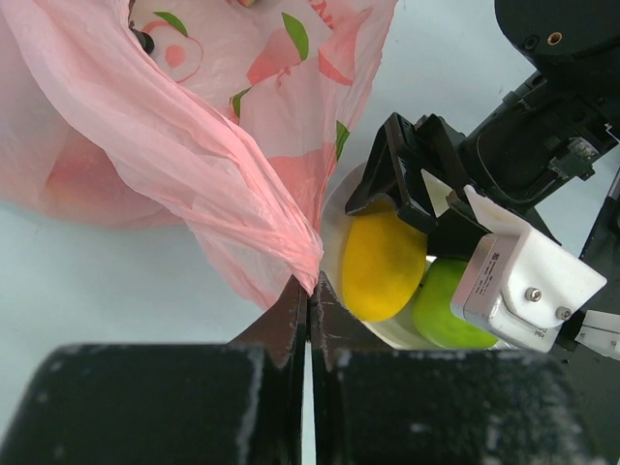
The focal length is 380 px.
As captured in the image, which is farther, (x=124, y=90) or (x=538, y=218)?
(x=538, y=218)

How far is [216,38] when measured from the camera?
1.127 feet

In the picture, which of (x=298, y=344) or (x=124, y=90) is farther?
(x=124, y=90)

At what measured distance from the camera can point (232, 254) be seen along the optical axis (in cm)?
14.1

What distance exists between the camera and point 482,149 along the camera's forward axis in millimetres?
209

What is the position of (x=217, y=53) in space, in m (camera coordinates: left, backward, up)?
(0.088, -0.341, 0.162)

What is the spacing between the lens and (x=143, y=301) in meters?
0.295

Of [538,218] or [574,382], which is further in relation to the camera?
[574,382]

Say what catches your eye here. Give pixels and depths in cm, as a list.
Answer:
- plate [331, 228]: 30.5 cm

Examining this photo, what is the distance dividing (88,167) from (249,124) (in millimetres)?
132

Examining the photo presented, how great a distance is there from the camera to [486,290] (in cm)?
16.6

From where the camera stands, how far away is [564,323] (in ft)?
0.538

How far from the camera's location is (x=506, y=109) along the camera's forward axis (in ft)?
0.666

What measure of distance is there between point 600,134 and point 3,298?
1.296ft

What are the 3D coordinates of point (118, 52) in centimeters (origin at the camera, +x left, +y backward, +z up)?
(6.6, -12.6, 6.0)

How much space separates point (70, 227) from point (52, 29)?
0.204 metres

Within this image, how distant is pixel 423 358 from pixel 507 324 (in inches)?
5.78

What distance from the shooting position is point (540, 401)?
31 mm
